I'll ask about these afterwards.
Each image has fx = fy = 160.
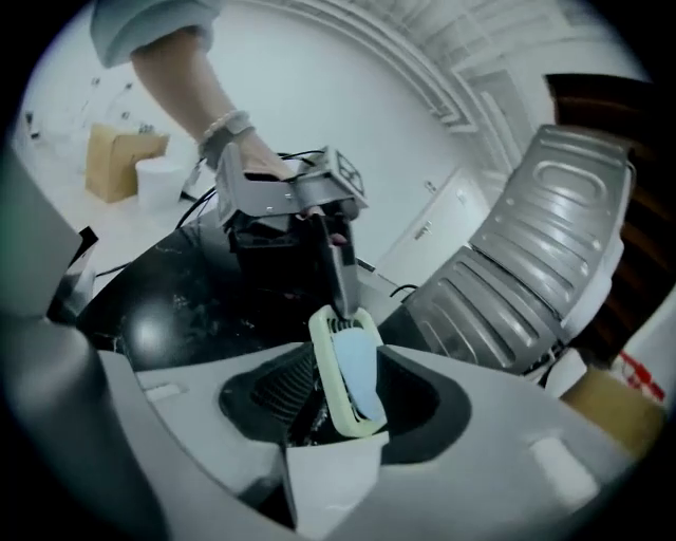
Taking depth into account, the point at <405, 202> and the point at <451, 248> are 4.4 feet apart.
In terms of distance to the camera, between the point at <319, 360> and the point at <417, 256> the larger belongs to the point at <417, 256>.
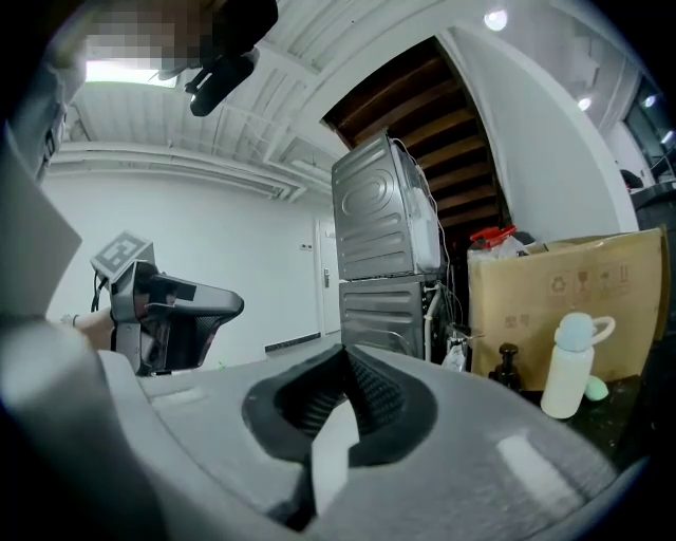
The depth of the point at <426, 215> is 2.6 feet.
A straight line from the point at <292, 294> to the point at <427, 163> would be 8.0 feet long.
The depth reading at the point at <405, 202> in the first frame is 6.5 feet.
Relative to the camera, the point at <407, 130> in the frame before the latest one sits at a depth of 4.9 feet.
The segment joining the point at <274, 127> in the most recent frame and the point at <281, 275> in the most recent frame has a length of 6.2 feet.
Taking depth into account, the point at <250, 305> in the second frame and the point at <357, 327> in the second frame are 5.5 feet apart.
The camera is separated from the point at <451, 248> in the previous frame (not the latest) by 8.2 feet.
